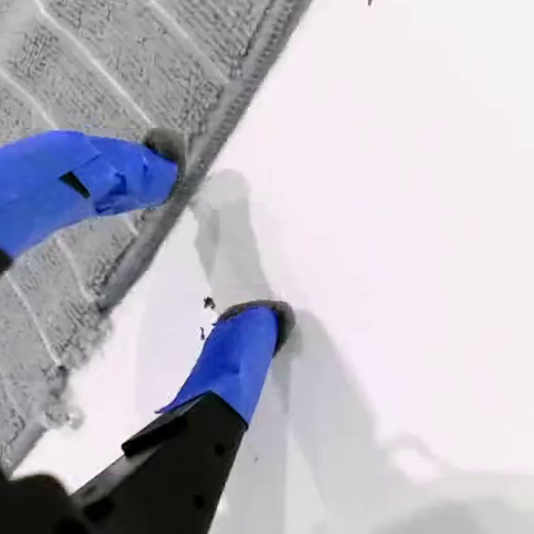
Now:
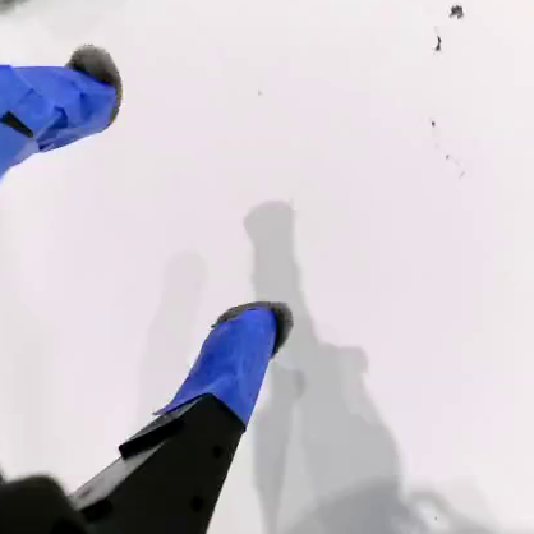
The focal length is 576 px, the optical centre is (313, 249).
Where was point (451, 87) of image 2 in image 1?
hidden
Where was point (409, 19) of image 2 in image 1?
[178, 282]
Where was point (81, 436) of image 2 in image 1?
out of view
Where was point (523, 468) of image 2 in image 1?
out of view
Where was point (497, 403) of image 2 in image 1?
out of view
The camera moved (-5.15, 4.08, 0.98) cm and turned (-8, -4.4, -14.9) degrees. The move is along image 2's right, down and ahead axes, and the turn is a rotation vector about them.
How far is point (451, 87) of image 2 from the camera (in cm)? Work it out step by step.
In image 1: hidden, so can't triangulate
Depth ≈ 15.5 cm
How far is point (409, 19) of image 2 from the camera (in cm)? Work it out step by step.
In image 1: (178, 282)
Lens distortion: small
With the camera's turn undone = (178, 282) rotated by (8, 4.4, 14.9) degrees = (229, 173)
Shift in x = 229 − 409 = -180 px
Pixels from centre = 229 − 313 = -84 px
Depth = (focal length × move right − pixels from centre × move ahead) ÷ shift = (576 × (-5.15) − (-84) × 0.98) ÷ (-180) = (-2966.4 − (-82.32)) ÷ (-180) = -2884.08 ÷ (-180) = 16.0 cm
